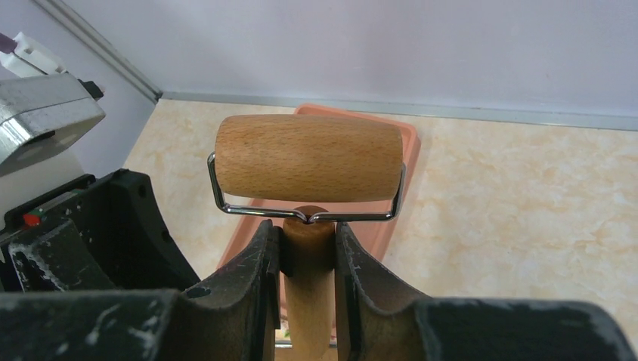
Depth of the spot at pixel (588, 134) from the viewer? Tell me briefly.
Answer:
The spot at pixel (588, 134) lies at roughly 18.3 in from the camera.
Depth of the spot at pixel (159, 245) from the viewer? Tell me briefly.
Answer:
The spot at pixel (159, 245) lies at roughly 7.6 in from the camera.
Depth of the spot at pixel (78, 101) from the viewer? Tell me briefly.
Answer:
The spot at pixel (78, 101) lies at roughly 5.6 in from the camera.
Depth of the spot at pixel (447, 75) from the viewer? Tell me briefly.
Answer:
The spot at pixel (447, 75) lies at roughly 19.5 in from the camera.
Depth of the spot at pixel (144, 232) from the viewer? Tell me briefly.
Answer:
The spot at pixel (144, 232) lies at roughly 7.4 in from the camera.
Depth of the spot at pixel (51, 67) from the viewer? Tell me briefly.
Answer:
The spot at pixel (51, 67) lies at roughly 5.4 in from the camera.
